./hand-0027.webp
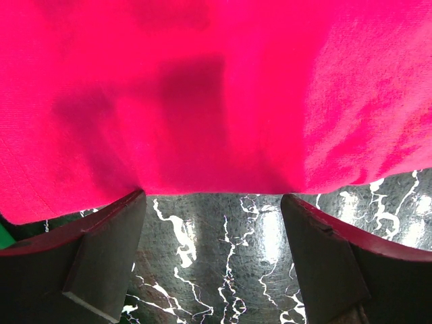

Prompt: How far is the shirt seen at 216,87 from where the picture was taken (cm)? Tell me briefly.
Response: Somewhere near 11.2 centimetres.

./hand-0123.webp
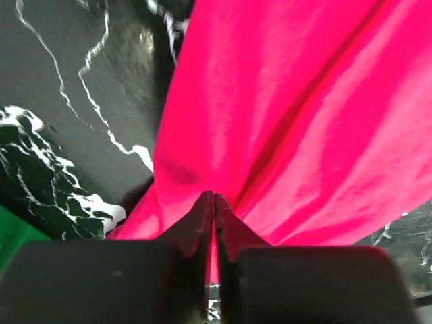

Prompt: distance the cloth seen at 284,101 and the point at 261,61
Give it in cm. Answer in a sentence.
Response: It's about 2.5 centimetres.

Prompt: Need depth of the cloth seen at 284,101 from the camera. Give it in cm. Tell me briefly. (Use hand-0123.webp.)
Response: Maybe 13.6 centimetres.

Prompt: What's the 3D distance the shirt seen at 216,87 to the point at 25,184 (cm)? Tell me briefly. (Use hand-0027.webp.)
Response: Straight line: 10.4 centimetres.

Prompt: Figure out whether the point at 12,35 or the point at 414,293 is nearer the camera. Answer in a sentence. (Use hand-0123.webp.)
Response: The point at 12,35 is nearer.

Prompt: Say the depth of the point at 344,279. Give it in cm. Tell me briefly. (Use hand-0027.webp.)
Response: Maybe 7.6 centimetres.

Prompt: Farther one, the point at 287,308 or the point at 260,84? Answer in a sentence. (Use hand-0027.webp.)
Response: The point at 287,308 sits farther back.

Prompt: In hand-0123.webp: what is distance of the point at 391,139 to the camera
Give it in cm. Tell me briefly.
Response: 15.3 centimetres.

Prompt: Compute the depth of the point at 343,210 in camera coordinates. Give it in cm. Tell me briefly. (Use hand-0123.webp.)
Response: Close to 18.6 centimetres.

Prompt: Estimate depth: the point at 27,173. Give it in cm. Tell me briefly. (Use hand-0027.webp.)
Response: Around 12.7 centimetres.

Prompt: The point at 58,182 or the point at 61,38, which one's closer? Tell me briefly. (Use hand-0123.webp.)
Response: The point at 61,38, by the look of it.

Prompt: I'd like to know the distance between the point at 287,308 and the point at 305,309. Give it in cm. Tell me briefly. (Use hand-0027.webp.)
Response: Best guess: 14.5 centimetres.

